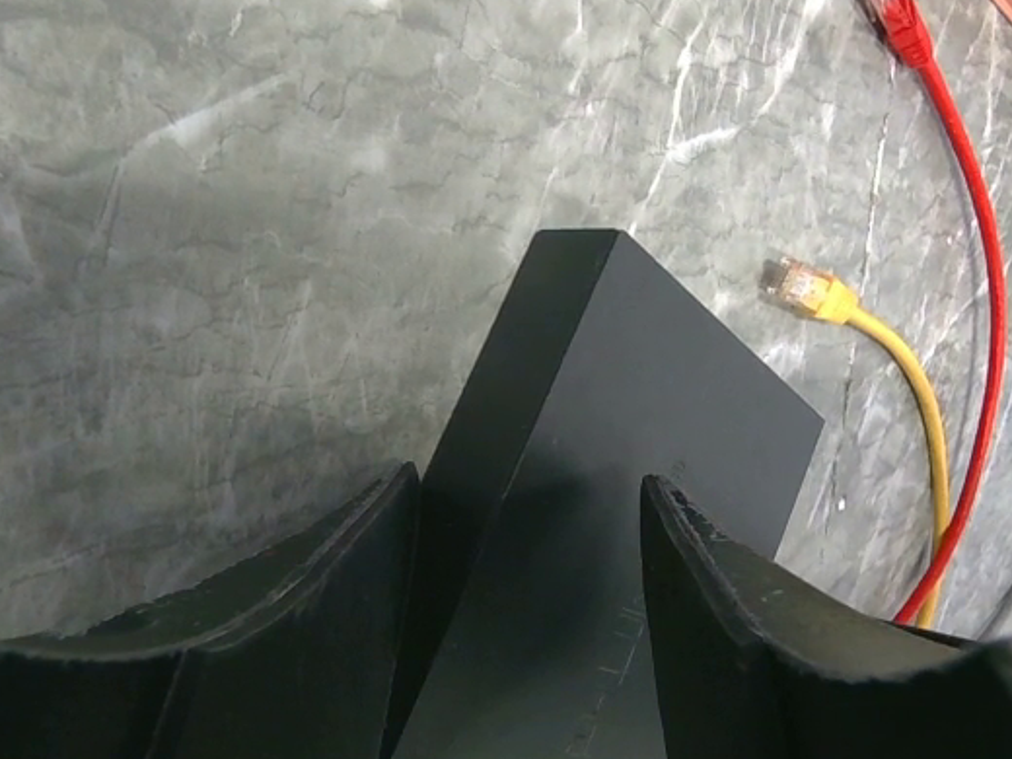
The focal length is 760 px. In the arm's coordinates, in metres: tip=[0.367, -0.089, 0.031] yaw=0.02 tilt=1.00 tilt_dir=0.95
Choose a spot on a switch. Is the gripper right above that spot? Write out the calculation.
Switch: at (662, 396)
Going straight down, the gripper lands at: (527, 490)
Gap right in the picture ≈ 0.032 m
Gap up in the picture ≈ 0.016 m
Picture right, in the arm's axes = (cos(yaw), sin(yaw)) = (cos(0.02), sin(0.02)) = (1.000, 0.020)
Picture up, in the arm's axes = (-sin(yaw), cos(yaw)) = (-0.020, 1.000)
Move = gap right × picture right + gap up × picture up = 0.032 × (1.000, 0.020) + 0.016 × (-0.020, 1.000) = (0.032, 0.017) m
Target = tip + move = (0.367, -0.089) + (0.032, 0.017) = (0.399, -0.072) m
Distance to move = √(0.032² + 0.017²) = 0.036 m
Lined up (within 0.02 m)? 0.036 ≥ 0.02, so no
